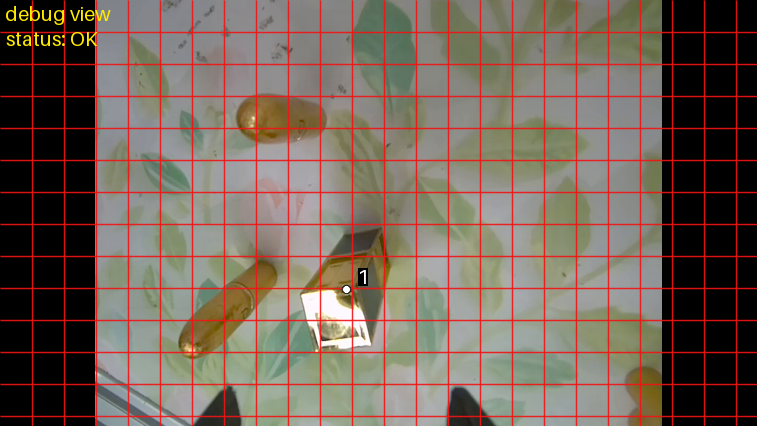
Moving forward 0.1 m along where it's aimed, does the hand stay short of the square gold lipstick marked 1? Nope
